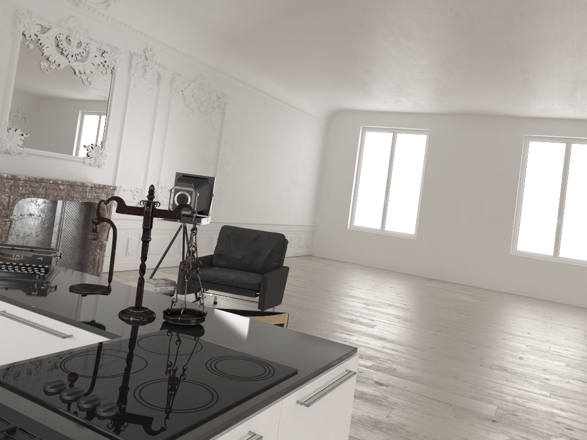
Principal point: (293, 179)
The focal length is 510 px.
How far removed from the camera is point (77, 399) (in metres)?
1.10

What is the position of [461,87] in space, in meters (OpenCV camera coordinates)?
(3.09, -1.68, 9.31)

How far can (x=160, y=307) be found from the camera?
79.4 inches

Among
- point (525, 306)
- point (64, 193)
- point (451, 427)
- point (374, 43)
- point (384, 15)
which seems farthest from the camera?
point (525, 306)

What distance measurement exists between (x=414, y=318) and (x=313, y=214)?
20.8 feet

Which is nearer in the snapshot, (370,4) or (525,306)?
(370,4)

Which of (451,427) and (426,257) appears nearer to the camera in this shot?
(451,427)

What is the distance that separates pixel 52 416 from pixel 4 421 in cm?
9

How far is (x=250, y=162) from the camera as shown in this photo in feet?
33.3

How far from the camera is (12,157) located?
579 cm

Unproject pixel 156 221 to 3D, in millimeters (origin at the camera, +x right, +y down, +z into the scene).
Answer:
(-2140, 657, 7932)

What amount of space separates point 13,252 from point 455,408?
3.19 meters

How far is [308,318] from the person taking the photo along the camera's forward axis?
6037 millimetres

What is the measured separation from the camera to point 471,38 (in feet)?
22.2

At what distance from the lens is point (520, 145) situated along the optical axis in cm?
1107

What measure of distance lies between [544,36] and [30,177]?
20.7 feet

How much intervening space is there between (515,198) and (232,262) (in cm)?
757

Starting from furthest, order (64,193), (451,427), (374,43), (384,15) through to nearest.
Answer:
(374,43) > (384,15) > (64,193) > (451,427)

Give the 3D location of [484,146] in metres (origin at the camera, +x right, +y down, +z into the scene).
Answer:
(4.29, -0.73, 11.42)

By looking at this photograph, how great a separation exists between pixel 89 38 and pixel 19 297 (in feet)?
17.6

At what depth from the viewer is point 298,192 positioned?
39.9 ft

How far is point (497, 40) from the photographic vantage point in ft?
22.0

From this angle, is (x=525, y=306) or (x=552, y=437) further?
(x=525, y=306)
